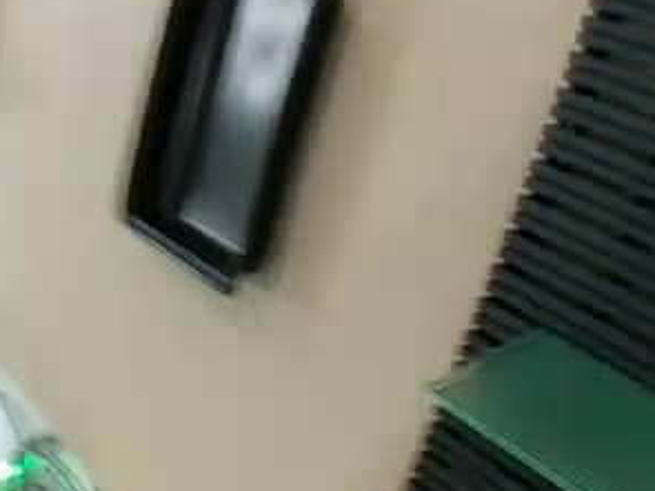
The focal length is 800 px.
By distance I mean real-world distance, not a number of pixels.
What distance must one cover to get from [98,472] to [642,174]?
0.487m

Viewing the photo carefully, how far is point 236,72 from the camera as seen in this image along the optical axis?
0.493m

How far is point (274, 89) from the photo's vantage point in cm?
47.0

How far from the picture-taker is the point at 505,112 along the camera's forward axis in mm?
362

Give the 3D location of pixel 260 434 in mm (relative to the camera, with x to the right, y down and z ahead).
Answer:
(-41, 113, 475)

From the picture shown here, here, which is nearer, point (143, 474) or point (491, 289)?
point (491, 289)

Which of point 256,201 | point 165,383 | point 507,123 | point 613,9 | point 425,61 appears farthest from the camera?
point 165,383

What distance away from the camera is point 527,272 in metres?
0.334

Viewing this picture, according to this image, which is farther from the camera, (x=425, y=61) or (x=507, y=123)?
(x=425, y=61)

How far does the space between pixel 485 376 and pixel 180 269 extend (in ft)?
0.957

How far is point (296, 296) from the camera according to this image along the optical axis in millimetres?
454

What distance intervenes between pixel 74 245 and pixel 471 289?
382 mm

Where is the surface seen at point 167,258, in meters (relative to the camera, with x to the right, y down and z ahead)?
(-0.109, 0.008, 0.543)

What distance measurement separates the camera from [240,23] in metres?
0.493

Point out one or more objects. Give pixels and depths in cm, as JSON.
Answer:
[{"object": "racked BCB", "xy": [613, 452], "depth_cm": 25.3}]

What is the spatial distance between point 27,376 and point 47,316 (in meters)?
0.073

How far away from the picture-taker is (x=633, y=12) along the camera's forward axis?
299 millimetres

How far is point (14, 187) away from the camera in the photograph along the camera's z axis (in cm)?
72.5
